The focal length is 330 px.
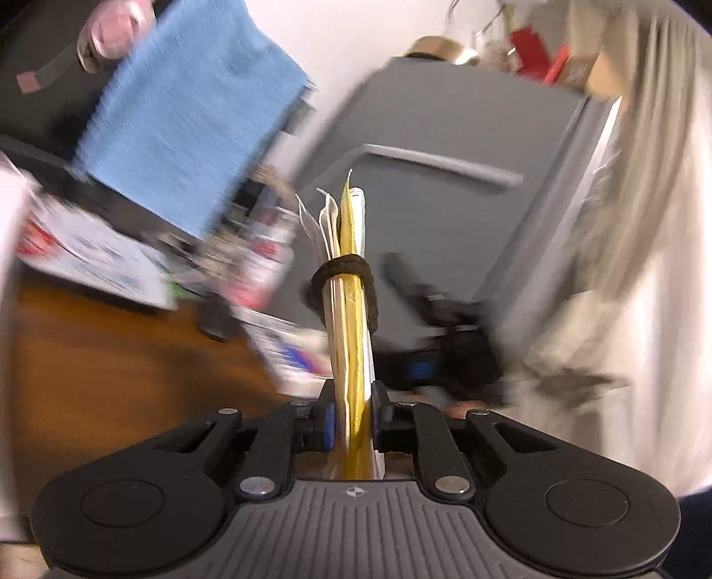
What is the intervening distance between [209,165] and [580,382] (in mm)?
838

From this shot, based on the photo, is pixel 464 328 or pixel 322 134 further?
pixel 322 134

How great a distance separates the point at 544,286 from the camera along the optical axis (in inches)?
17.71

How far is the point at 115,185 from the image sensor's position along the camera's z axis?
15.31 inches

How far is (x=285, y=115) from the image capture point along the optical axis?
539 mm

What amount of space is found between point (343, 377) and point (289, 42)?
0.766m

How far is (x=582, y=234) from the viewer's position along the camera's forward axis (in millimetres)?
498

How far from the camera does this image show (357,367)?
0.128 meters

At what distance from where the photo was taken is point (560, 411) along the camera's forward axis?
2.014 ft

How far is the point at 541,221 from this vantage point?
0.417 m

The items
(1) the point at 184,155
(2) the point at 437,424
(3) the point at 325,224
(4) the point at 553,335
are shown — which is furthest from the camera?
(4) the point at 553,335

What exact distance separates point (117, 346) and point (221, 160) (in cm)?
37.8

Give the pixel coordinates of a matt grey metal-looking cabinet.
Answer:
(467, 223)

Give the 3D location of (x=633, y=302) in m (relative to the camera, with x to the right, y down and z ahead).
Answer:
(0.666, -0.023, 0.593)

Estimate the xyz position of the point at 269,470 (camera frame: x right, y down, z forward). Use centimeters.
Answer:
(-1.9, 3.4, 6.4)

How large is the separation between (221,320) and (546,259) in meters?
0.468

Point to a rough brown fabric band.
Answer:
(343,267)

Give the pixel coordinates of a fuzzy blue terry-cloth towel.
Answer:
[187,120]

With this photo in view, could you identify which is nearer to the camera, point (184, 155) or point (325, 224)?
point (325, 224)

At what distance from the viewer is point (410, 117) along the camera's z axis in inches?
22.69
